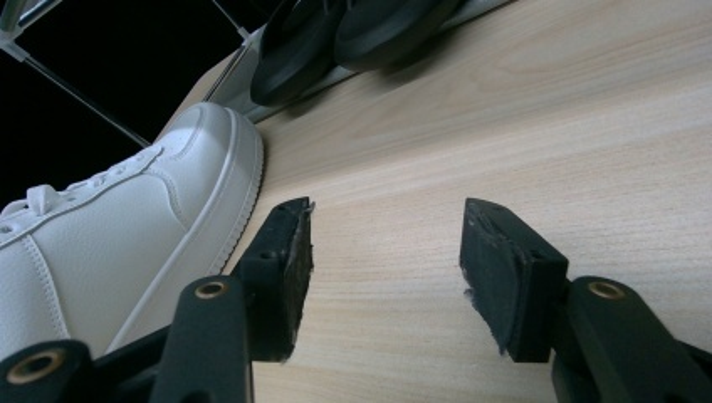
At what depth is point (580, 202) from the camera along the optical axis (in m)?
0.118

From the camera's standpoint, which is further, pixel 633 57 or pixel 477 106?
pixel 477 106

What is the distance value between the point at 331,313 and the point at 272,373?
0.037 meters

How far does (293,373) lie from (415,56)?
0.198 m

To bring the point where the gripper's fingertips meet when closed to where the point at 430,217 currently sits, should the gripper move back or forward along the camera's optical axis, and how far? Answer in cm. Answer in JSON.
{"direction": "forward", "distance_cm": 4.0}

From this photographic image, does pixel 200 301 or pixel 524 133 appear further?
pixel 524 133

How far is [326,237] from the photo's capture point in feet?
0.612

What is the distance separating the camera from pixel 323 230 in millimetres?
192

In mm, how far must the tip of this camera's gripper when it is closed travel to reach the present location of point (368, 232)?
58

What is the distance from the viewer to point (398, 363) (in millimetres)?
125

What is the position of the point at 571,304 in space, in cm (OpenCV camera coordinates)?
(3.9, 1.9, 6.6)

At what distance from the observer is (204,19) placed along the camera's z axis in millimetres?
1496

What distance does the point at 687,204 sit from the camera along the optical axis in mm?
100

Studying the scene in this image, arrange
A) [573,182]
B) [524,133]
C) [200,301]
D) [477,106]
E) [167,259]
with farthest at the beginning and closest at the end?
[167,259]
[477,106]
[524,133]
[573,182]
[200,301]

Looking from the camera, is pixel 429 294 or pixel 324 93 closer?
pixel 429 294

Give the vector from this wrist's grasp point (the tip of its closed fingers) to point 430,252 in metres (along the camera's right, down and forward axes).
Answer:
(0.021, 0.011, 0.030)

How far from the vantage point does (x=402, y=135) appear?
0.645 ft

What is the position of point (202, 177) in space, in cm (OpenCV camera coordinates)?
(-9.8, -1.7, 23.5)

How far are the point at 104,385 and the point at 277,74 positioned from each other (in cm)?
23.9

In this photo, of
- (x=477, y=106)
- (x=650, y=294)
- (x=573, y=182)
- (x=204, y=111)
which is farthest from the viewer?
(x=204, y=111)

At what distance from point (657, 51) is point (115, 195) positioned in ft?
0.860

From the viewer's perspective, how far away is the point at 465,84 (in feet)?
0.616

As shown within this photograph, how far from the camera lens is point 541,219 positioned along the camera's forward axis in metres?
0.123

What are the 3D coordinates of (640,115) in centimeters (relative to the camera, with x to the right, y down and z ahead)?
(9.7, -3.0, 12.2)

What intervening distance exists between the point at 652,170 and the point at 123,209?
0.785ft

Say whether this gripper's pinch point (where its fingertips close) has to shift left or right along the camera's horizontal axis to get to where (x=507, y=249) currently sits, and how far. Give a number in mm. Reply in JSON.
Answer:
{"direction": "right", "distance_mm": 22}

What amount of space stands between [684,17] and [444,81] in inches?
3.87
